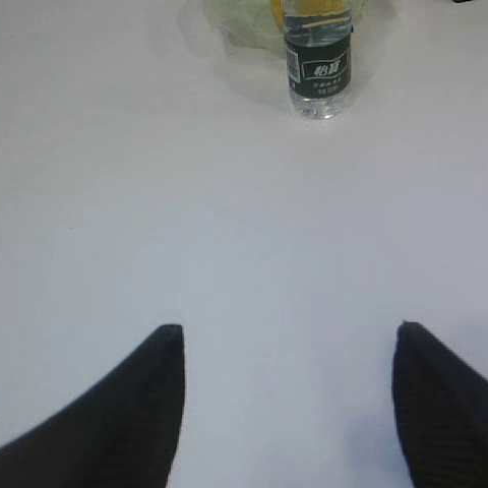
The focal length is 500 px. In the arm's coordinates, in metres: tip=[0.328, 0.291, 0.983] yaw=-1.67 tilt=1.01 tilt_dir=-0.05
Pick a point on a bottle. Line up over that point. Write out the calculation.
Bottle: at (315, 24)
Going straight down, the gripper lands: below the picture
Error right in the picture ~ 0.016 m
Error up in the picture ~ 0.326 m
Picture right, in the arm's axes = (cos(yaw), sin(yaw)) = (cos(-1.67), sin(-1.67)) = (-0.099, -0.995)
Picture up, in the arm's axes = (-sin(yaw), cos(yaw)) = (0.995, -0.099)
Move = error right * picture right + error up * picture up = 0.016 * (-0.099, -0.995) + 0.326 * (0.995, -0.099) = (0.323, -0.048) m
Goal = tip + move = (0.328, 0.291) + (0.323, -0.048) = (0.651, 0.243) m
Distance to move = sqrt(0.323**2 + (-0.048)**2) = 0.327 m
Lined up before the move (within 0.02 m)? 0.327 >= 0.02, so no
